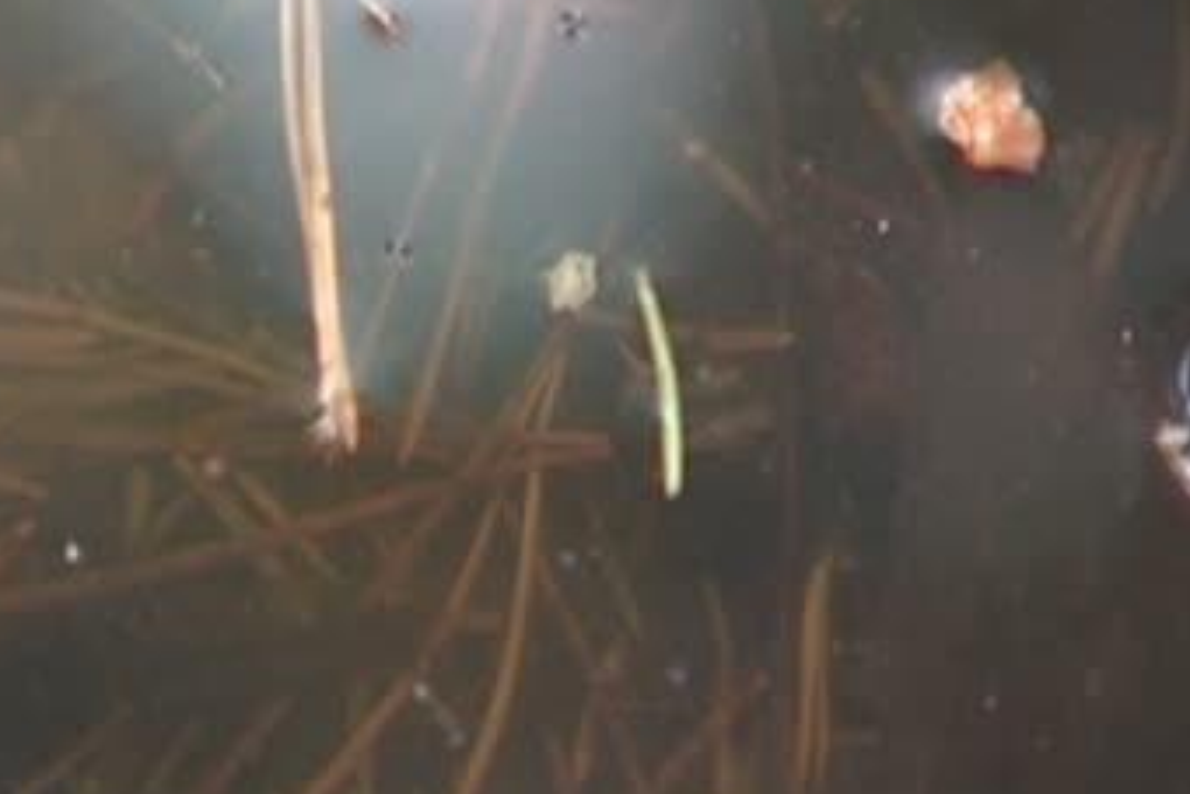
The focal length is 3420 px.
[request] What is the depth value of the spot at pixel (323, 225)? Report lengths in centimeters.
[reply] It's about 20.2 centimeters away.
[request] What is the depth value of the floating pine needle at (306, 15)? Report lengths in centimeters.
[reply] It's about 20.2 centimeters away.
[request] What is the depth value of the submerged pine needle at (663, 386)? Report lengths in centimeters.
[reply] It's about 20.2 centimeters away.
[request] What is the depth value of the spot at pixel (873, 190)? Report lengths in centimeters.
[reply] It's about 20.2 centimeters away.
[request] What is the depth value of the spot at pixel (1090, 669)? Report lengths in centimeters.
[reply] It's about 20.3 centimeters away.
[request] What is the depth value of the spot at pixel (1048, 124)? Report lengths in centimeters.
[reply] It's about 20.2 centimeters away.
